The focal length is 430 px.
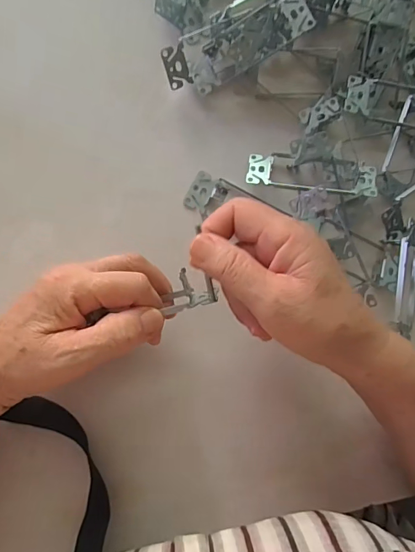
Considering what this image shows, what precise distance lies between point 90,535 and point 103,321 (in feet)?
0.548

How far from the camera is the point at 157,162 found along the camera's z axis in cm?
36.3

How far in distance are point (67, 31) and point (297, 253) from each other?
0.921 ft

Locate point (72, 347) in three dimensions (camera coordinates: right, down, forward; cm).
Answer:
(-7.8, 4.2, 24.8)

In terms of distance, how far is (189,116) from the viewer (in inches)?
14.36

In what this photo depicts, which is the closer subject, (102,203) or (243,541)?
(243,541)

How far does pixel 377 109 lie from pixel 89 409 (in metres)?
0.354

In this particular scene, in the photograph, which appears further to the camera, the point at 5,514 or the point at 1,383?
the point at 5,514

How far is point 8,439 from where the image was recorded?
325mm

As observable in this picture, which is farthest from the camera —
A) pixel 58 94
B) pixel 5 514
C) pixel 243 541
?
pixel 58 94

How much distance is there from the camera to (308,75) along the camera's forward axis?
14.90 inches

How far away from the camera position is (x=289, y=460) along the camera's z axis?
0.338 metres

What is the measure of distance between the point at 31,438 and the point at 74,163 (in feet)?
0.733

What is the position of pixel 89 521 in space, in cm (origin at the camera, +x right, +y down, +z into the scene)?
(-8.7, 18.0, 31.2)

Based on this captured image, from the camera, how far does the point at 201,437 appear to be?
34.0 cm

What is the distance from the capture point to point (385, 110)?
1.245 ft

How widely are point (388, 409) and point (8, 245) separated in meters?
0.309

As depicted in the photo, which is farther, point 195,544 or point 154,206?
point 154,206

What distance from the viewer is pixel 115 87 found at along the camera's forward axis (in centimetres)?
36.4

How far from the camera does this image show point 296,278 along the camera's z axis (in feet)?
0.821

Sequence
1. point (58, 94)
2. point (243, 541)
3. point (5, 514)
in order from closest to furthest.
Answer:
point (243, 541) → point (5, 514) → point (58, 94)

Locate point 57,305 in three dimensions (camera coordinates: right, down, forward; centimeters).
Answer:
(-9.0, 1.8, 25.5)

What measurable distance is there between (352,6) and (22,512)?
50.3cm
